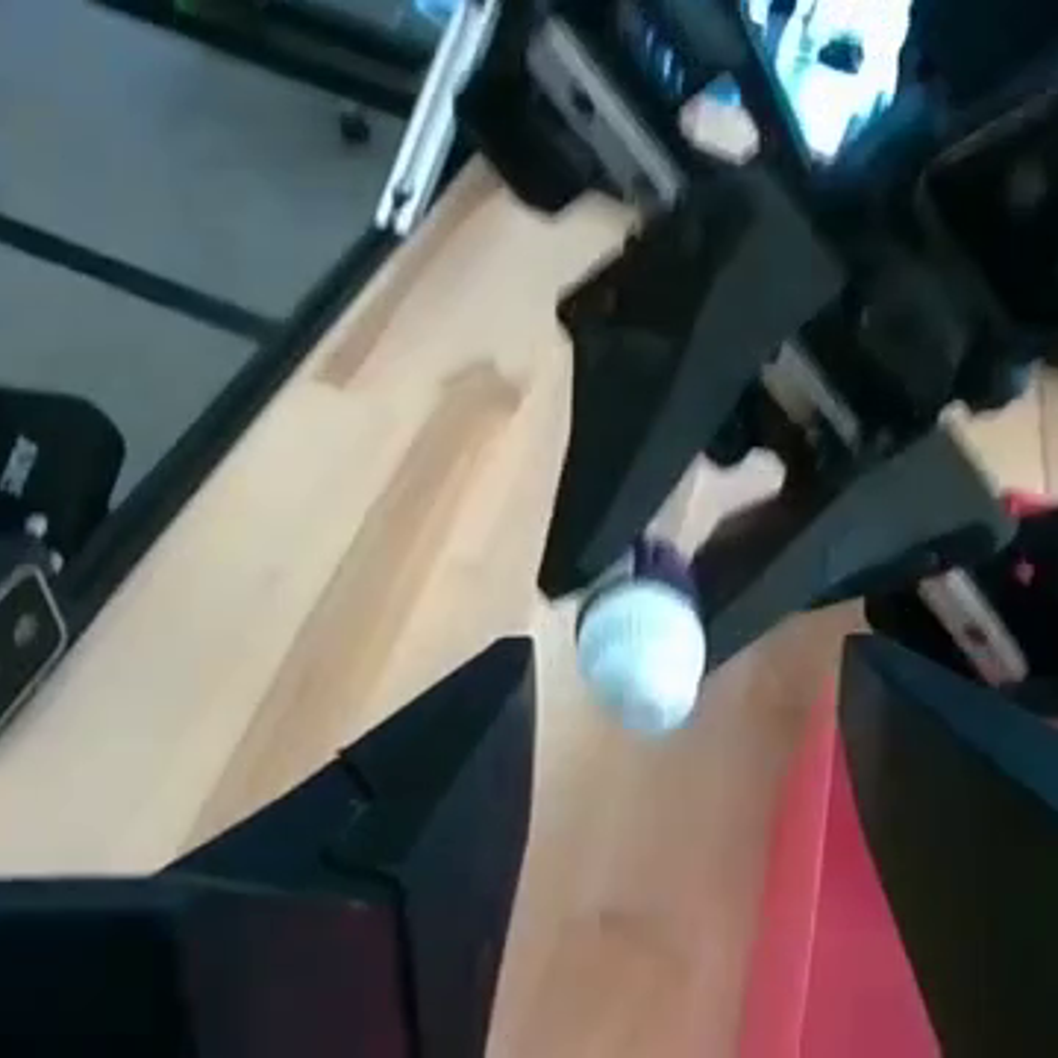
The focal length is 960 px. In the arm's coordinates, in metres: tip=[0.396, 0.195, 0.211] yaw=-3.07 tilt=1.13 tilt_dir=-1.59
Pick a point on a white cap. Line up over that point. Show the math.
White cap: at (639, 630)
Going straight down, the gripper lands at: (690, 730)
Offset right in the picture ≈ -0.007 m
Offset up in the picture ≈ 0.013 m
Picture right, in the arm's axes = (cos(yaw), sin(yaw)) = (cos(-3.07), sin(-3.07)) = (-0.997, -0.072)
Picture up, in the arm's axes = (-sin(yaw), cos(yaw)) = (0.072, -0.997)
Move = offset right × picture right + offset up × picture up = -0.007 × (-0.997, -0.072) + 0.013 × (0.072, -0.997) = (0.008, -0.012) m
New position = tip + move = (0.396, 0.195) + (0.008, -0.012) = (0.404, 0.183) m
Distance to move = √(0.008² + (-0.012)²) = 0.014 m
Lined up before the move (within 0.02 m)? 0.014 < 0.02, so yes
